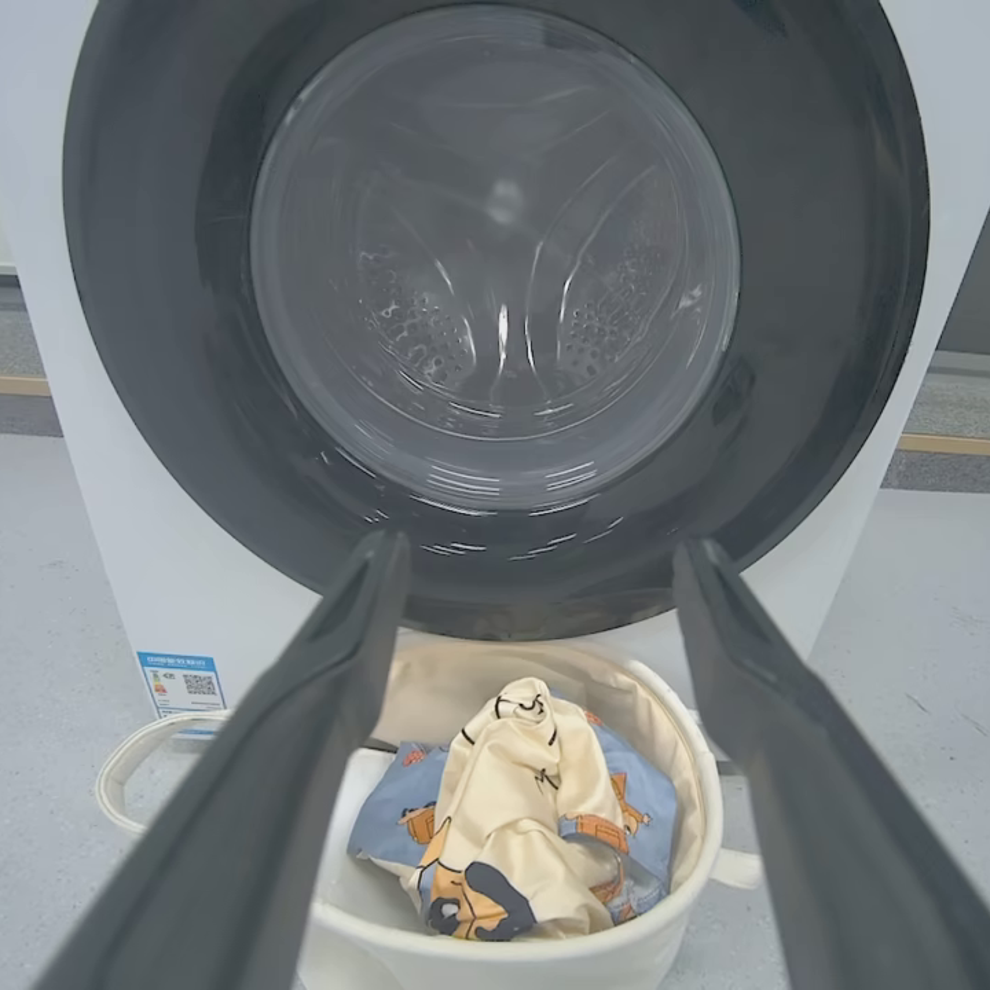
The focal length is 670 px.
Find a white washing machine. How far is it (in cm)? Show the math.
Position in the image: (488, 270)
Opposite edges: (43, 356), (928, 356)
Apparent span = 928 - 43 = 885 px
True span ~ 61.2 cm
Depth = focal length * true span / apparent span = 670 * 61.2 / 885 = 46.3 cm
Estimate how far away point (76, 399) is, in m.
0.471
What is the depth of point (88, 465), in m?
0.500
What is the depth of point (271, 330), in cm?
44.8
